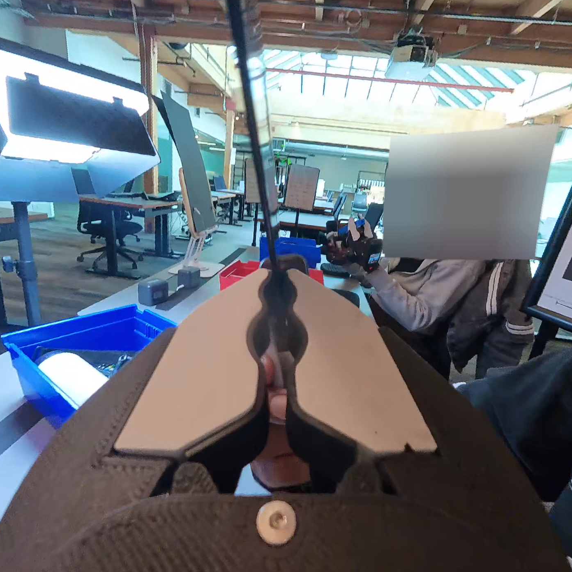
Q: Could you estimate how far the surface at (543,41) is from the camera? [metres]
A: 4.211 m
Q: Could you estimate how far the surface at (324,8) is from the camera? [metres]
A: 4.348 m
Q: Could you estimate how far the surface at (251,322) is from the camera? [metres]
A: 0.096 m
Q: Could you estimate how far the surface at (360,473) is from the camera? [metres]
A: 0.059 m
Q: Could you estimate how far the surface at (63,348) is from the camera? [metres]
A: 0.540 m
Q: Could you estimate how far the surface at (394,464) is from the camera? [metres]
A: 0.061 m
